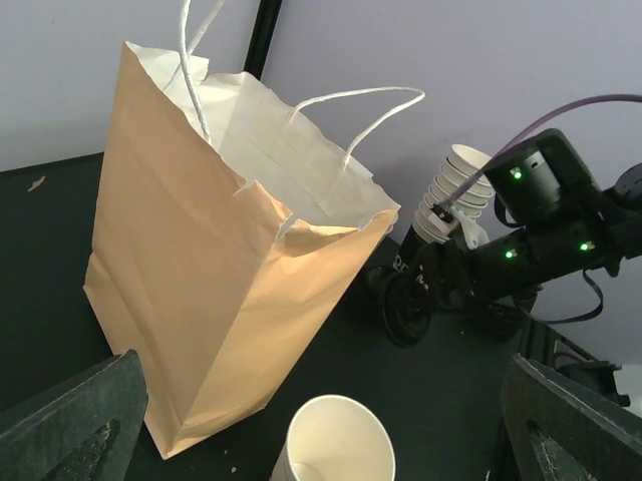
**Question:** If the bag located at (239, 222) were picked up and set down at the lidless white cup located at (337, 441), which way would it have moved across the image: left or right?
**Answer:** right

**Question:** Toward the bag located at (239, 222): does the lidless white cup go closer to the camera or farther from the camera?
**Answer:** closer

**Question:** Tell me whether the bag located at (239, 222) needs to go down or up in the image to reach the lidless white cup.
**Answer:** down

